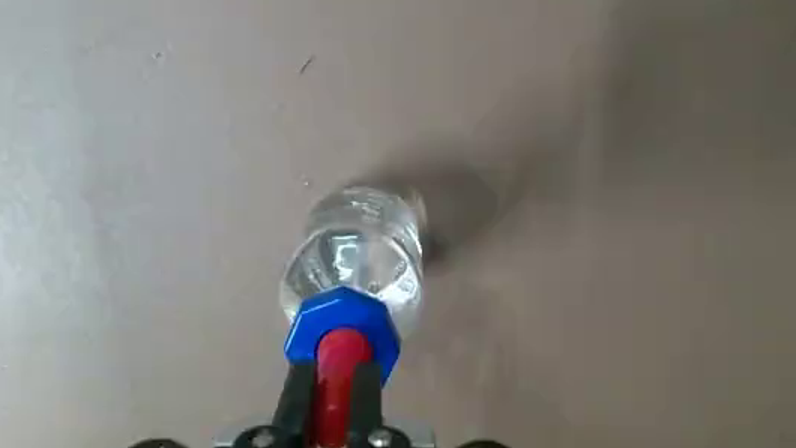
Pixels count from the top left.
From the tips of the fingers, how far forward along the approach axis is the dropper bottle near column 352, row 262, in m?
About 0.059 meters.
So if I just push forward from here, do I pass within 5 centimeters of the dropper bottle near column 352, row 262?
Yes.
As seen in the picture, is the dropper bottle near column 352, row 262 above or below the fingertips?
Above.
